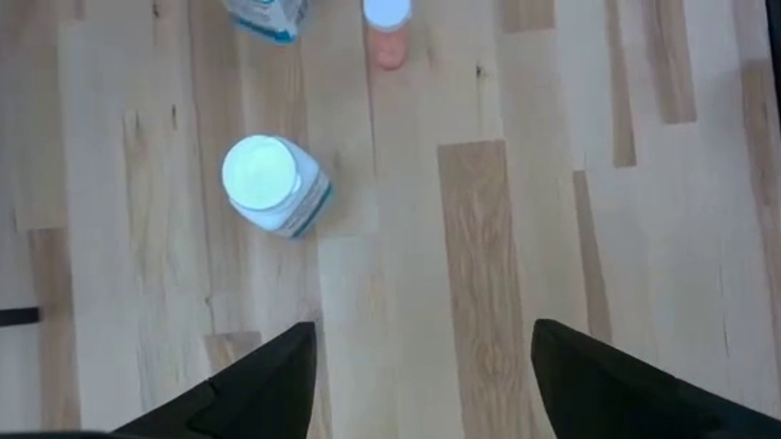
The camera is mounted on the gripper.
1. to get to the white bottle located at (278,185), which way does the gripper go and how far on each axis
Move the gripper 63 mm left, 12 mm up and 138 mm forward.
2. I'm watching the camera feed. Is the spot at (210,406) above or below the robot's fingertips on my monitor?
The spot at (210,406) appears below the robot's fingertips in the camera image.
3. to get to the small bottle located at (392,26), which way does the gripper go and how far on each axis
Move the gripper 5 mm left, 92 mm up and 195 mm forward.
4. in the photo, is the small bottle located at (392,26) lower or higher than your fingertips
In the photo, the small bottle located at (392,26) appears higher than the fingertips.
